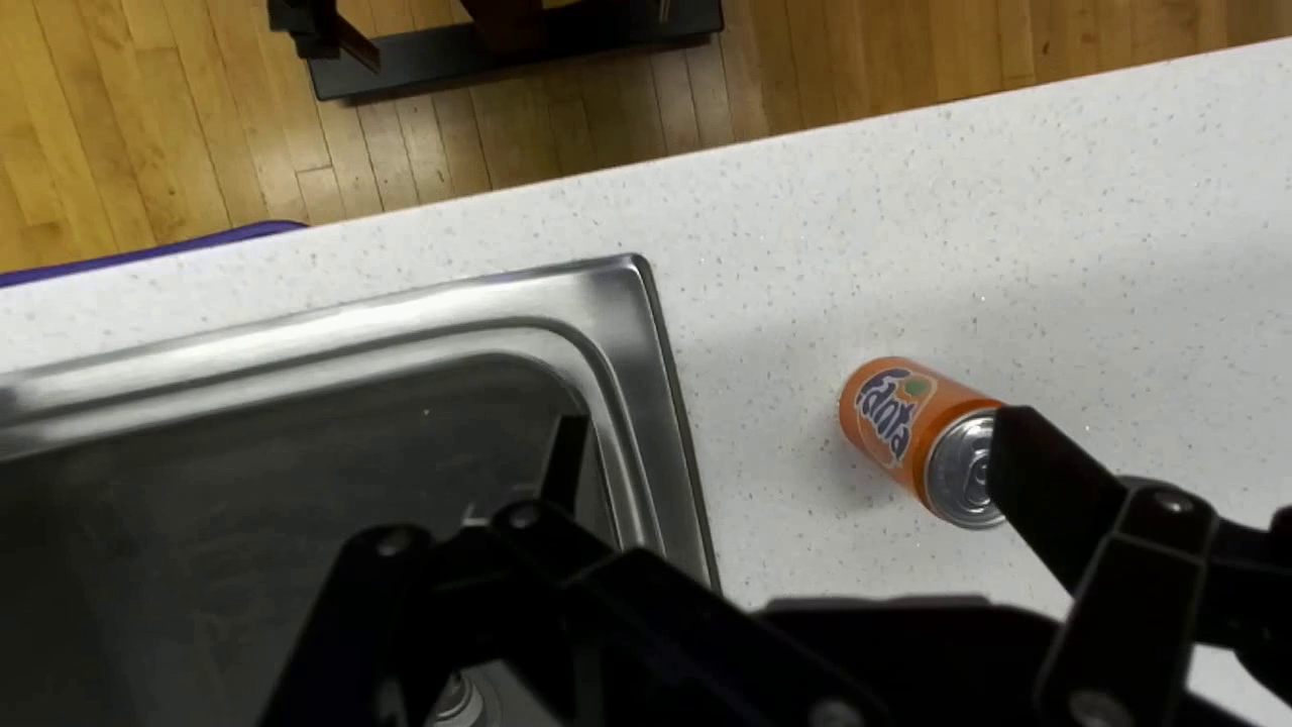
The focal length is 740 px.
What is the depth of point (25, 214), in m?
1.14
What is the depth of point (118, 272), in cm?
35.7
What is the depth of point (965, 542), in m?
0.43
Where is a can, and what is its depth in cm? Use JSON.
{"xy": [917, 420], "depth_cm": 32.1}
